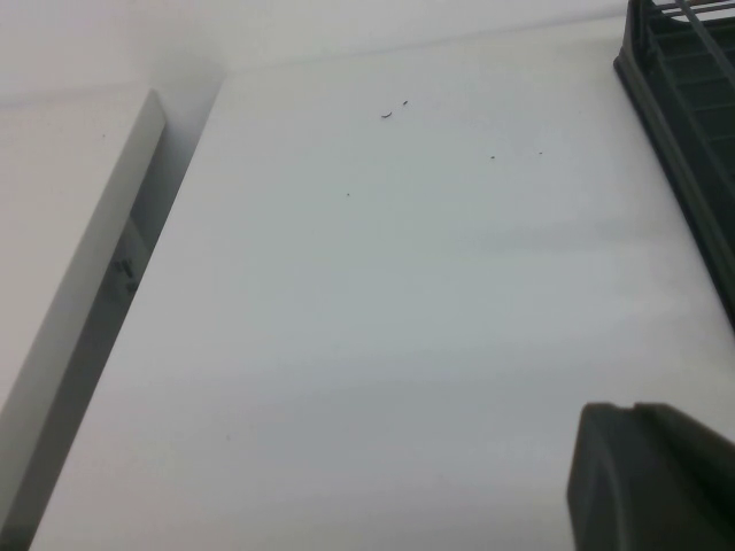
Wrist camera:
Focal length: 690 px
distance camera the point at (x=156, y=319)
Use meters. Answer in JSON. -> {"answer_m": 0.412}
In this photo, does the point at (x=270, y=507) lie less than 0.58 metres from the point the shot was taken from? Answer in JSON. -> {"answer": true}
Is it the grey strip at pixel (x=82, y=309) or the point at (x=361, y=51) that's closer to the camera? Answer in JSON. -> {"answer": "grey strip at pixel (x=82, y=309)"}
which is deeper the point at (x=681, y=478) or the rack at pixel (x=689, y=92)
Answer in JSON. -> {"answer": "rack at pixel (x=689, y=92)"}
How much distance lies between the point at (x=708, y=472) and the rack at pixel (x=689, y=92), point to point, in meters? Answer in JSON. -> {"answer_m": 0.453}
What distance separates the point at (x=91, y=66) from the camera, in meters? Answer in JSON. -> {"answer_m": 0.660}
